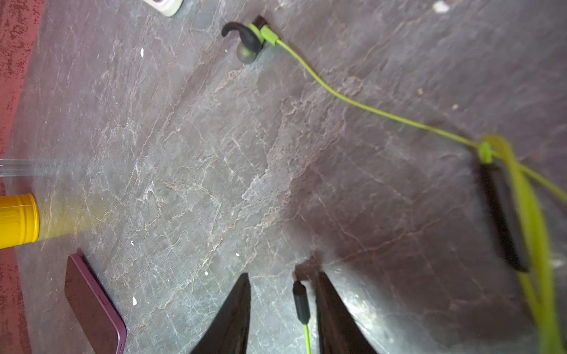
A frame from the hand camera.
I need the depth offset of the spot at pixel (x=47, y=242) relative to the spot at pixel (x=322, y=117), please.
0.251 m
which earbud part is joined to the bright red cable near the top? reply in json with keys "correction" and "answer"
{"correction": "the cable is yellow-green, not bright red", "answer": "an earbud with a dark curved hook"}
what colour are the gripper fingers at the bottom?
the gripper fingers are black.
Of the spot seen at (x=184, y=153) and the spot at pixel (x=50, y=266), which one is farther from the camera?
the spot at pixel (x=50, y=266)
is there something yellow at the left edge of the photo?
yes, there's a yellow round-sided object partly in view there.
